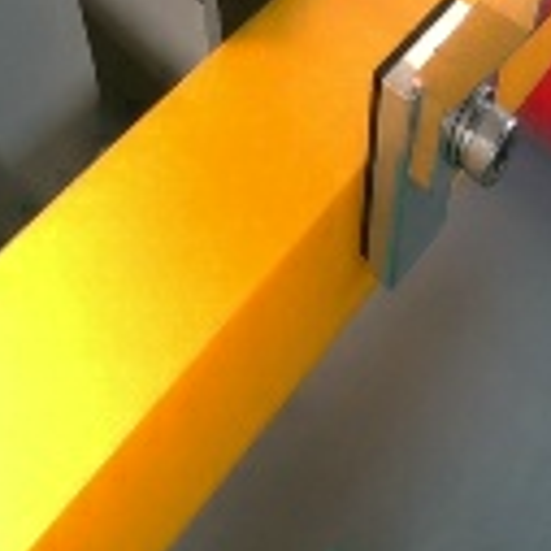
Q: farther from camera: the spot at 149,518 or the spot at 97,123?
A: The spot at 97,123
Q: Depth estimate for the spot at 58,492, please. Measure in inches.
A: 4.5in
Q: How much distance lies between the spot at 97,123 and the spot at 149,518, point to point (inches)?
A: 8.2in
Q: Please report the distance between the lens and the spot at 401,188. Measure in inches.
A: 5.5in
